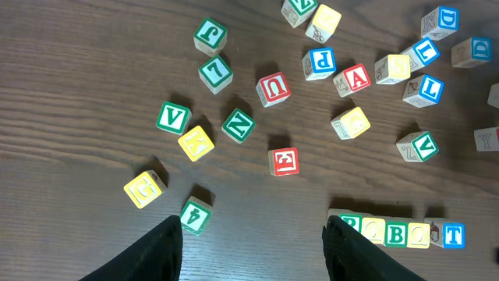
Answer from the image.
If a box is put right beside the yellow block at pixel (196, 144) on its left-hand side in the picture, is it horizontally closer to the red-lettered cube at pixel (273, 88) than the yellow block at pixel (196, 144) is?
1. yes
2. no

2

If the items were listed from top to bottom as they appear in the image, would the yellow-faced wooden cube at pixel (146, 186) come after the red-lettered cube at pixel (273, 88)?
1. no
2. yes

2

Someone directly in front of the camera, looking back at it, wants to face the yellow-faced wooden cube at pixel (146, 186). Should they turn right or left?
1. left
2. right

2

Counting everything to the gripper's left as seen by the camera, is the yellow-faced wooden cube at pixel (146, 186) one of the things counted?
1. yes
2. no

1

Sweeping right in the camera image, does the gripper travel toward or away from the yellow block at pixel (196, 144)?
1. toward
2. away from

2

